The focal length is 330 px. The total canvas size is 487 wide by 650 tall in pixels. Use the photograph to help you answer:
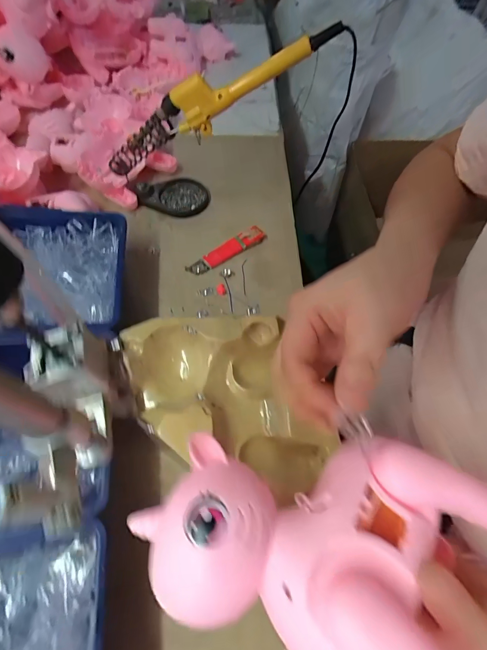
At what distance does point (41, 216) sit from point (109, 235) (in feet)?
0.23

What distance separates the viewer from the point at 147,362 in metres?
0.30

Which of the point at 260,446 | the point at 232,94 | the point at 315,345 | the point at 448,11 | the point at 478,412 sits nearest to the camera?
the point at 315,345

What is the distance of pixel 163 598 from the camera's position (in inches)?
5.89

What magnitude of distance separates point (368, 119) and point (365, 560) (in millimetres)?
1018

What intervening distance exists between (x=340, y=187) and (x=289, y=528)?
88.1 centimetres

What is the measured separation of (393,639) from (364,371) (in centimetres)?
10.5

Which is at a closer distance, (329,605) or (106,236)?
(329,605)

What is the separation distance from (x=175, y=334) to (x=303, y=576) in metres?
0.21

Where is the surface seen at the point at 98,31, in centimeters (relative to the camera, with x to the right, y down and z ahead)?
(-22.3, -45.1, 50.9)

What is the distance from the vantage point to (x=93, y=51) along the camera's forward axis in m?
0.51

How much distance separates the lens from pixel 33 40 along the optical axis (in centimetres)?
44.5

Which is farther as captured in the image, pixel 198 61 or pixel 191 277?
pixel 198 61

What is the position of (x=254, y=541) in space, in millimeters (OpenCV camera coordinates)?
(5, 99, 153)

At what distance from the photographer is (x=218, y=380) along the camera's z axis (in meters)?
0.30

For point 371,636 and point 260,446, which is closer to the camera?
point 371,636

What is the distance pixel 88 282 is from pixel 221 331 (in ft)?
0.50

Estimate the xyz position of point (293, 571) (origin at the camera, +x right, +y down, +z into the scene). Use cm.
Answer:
(2.2, 10.9, 14.8)

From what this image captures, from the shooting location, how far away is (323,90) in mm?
706

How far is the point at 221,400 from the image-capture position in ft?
0.95

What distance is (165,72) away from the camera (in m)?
0.55

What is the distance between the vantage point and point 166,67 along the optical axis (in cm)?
54.9

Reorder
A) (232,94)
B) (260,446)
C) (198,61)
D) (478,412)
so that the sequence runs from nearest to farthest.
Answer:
(478,412) < (260,446) < (232,94) < (198,61)
